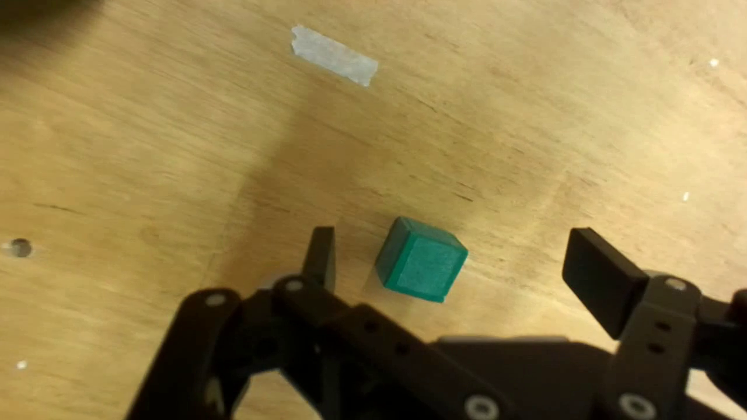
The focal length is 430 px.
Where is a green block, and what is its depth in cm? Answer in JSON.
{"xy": [423, 263], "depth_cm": 22.0}
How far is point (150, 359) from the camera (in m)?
0.23
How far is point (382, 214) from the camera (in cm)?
23.0
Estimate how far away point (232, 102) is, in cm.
19.8
